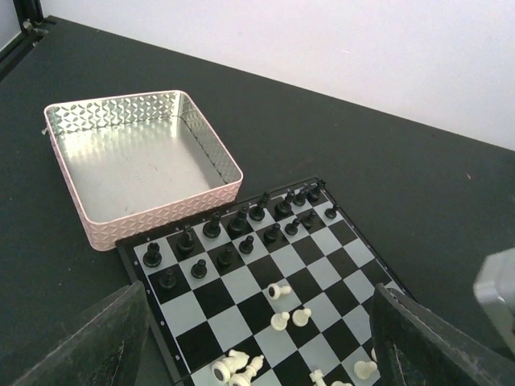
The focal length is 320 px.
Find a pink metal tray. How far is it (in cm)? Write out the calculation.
Location: (129, 153)
Endpoints: (66, 182), (210, 126)
Apparent size = √((210 - 66)² + (182 - 126)²) = 155 px
True size ≈ 17.8 cm
Distance = focal length · true size / apparent size = 320 · 17.8 / 155 = 36.7 cm
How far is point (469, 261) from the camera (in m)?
0.466
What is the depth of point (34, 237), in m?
0.303
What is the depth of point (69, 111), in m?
0.364
